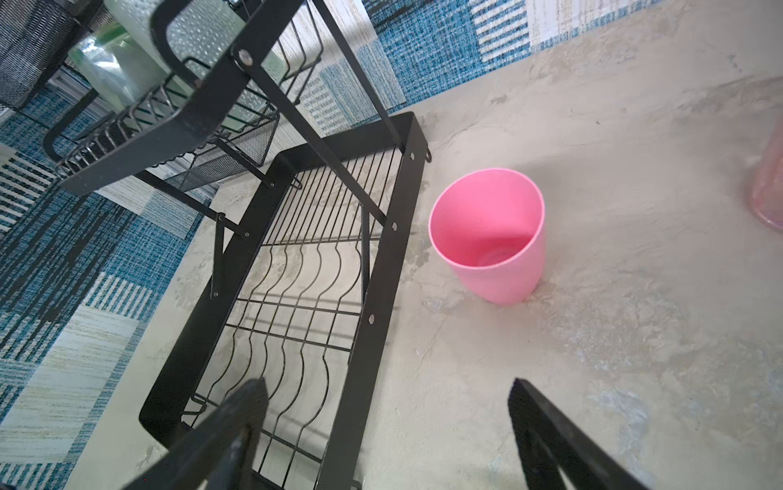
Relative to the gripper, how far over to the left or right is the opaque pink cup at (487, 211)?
Measured sideways from the fingers, the position of the opaque pink cup at (487, 211) is 9.3 centimeters to the right.

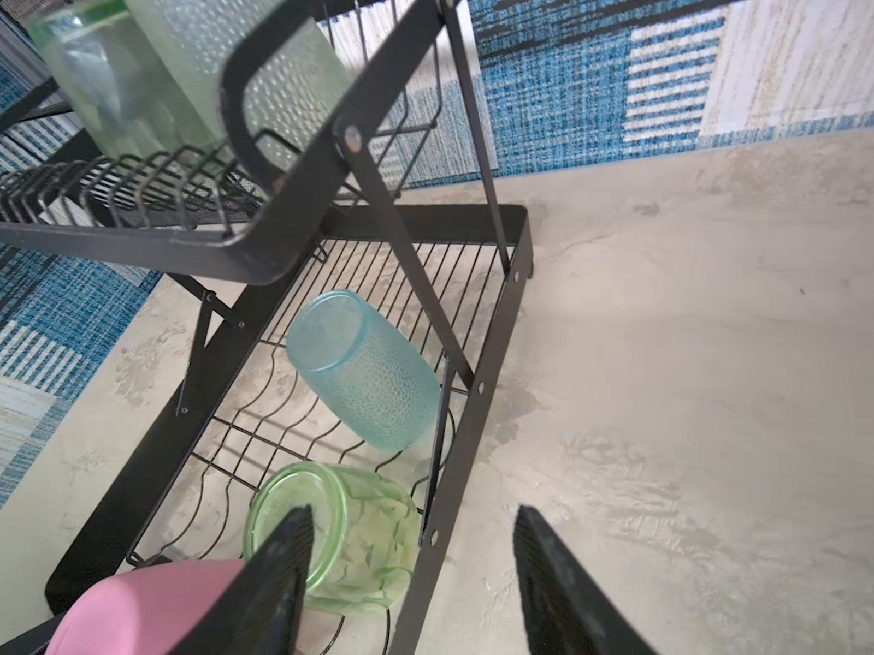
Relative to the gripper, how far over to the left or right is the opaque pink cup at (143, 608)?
Measured sideways from the fingers, the position of the opaque pink cup at (143, 608) is 13.5 centimeters to the left.

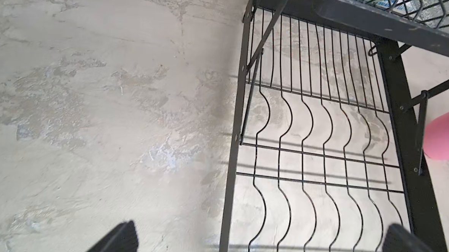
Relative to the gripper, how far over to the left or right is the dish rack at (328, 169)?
Measured sideways from the fingers, the position of the dish rack at (328, 169) is 10.5 centimeters to the right.

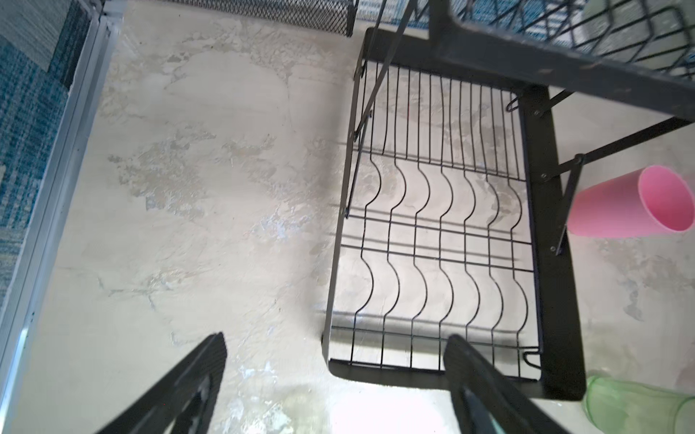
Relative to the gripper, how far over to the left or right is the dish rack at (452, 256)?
Measured sideways from the fingers, the position of the dish rack at (452, 256) is 16.5 centimeters to the right.

